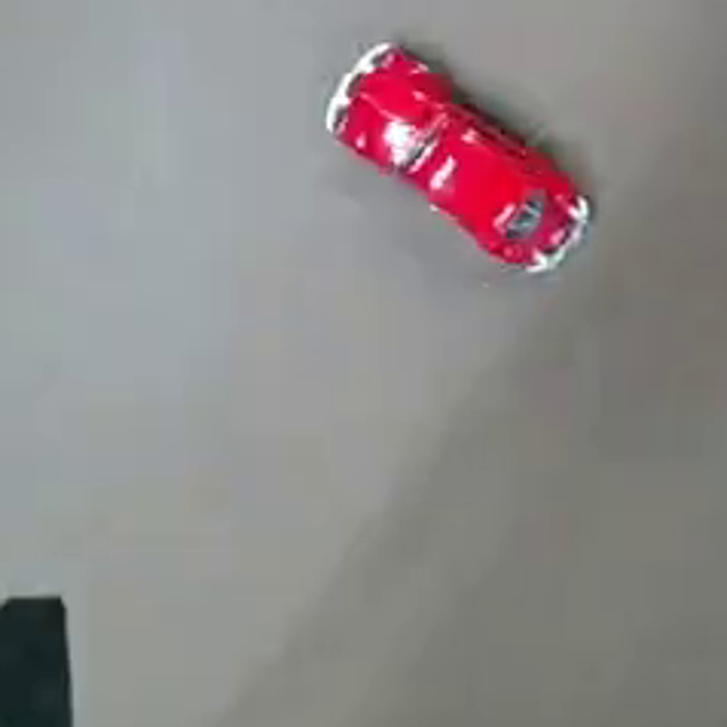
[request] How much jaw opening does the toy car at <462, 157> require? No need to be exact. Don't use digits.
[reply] four centimetres
